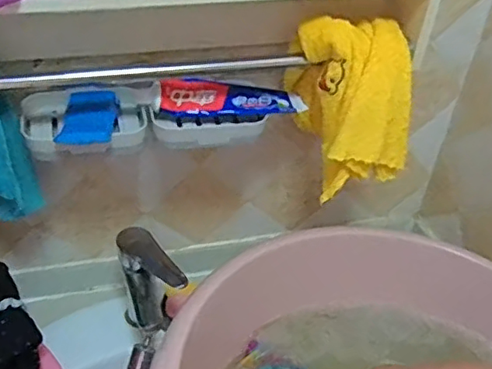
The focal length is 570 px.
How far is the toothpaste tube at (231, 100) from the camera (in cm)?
63.7
